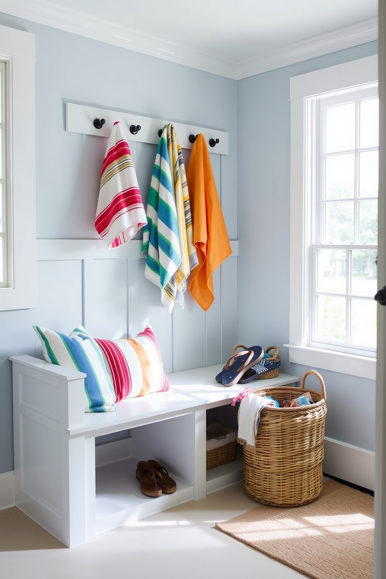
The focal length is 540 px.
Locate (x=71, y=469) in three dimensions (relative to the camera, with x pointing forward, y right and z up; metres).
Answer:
(2.17, -0.48, -0.72)

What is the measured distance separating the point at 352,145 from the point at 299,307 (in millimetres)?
933

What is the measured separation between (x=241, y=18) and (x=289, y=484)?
89.8 inches

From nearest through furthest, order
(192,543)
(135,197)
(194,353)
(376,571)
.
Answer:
(376,571) < (192,543) < (135,197) < (194,353)

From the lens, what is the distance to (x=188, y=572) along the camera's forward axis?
205 centimetres

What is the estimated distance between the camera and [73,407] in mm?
2170

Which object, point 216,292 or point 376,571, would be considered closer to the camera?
point 376,571

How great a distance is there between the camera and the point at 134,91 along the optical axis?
296 centimetres

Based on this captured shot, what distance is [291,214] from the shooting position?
3121 millimetres

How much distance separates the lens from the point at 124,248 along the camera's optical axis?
9.57 ft

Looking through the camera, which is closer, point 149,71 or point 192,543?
point 192,543

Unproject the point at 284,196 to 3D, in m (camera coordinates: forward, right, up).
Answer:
(3.19, 0.54, 0.55)

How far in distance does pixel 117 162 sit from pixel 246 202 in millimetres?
1018

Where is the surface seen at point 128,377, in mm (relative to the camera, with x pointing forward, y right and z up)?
(2592, -307, -420)

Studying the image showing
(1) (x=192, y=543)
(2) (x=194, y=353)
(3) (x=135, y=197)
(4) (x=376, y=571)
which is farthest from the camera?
(2) (x=194, y=353)

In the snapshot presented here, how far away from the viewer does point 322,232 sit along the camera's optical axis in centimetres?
307

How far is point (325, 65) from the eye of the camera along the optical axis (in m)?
2.93

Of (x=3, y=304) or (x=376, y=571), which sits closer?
(x=376, y=571)

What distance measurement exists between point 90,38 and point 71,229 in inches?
38.3

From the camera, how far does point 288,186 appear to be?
10.4ft

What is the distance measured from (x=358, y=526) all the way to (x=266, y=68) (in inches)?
99.3

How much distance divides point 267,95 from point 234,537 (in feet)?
7.95

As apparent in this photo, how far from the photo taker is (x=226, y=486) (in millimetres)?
2828
